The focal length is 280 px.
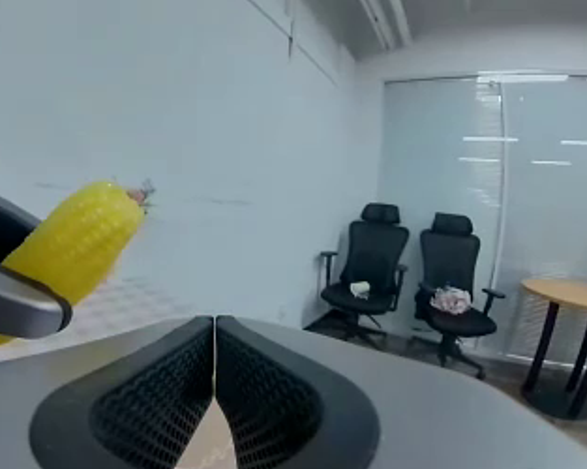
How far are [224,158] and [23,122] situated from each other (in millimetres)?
813

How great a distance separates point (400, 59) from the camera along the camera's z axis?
93.21 inches

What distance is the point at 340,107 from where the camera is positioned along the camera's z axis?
2241 millimetres

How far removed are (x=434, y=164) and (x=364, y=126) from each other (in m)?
0.71

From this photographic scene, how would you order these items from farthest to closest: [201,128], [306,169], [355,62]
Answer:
1. [355,62]
2. [306,169]
3. [201,128]

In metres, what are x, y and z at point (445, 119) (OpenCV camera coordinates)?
(1.377, -0.940, 2.316)

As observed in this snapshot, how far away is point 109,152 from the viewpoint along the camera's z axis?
737 millimetres

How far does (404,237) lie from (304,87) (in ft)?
4.81

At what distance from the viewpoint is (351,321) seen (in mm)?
2411

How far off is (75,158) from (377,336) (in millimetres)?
2553

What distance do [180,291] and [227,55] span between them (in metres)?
1.07

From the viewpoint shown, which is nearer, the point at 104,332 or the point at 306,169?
the point at 104,332

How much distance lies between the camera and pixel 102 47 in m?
0.61

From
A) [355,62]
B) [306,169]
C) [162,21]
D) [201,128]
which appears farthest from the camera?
[355,62]

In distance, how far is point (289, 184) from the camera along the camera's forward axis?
5.657ft

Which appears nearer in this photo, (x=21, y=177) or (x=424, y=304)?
(x=21, y=177)

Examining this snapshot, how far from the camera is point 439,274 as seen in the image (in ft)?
7.44

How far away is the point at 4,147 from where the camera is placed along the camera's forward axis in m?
0.47

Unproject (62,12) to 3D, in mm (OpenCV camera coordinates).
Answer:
(-639, -619, 471)

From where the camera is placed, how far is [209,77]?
1016 mm

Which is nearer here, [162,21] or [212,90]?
[162,21]

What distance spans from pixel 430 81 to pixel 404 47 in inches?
16.51

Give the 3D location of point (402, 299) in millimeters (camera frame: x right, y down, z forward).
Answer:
(975, 590, 2611)
